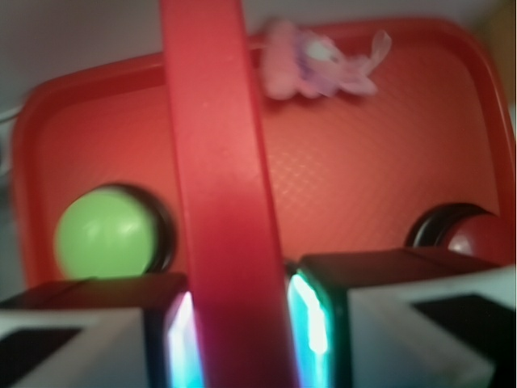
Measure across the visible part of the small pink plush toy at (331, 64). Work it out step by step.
Real size ≈ 8.2 cm
Endpoints: (263, 57), (373, 69)
Size in pixels = √((373 − 263)² + (69 − 57)²) = 111 px
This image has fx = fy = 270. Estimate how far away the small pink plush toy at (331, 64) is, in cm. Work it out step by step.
Distance = focal length × real size ÷ size in pixels = 270 × 8.2 ÷ 111 = 19.9 cm
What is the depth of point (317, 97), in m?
0.207
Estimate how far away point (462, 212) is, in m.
0.179
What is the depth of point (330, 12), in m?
0.187
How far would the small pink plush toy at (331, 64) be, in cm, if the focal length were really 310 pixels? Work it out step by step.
Distance = focal length × real size ÷ size in pixels = 310 × 8.2 ÷ 111 = 22.9 cm
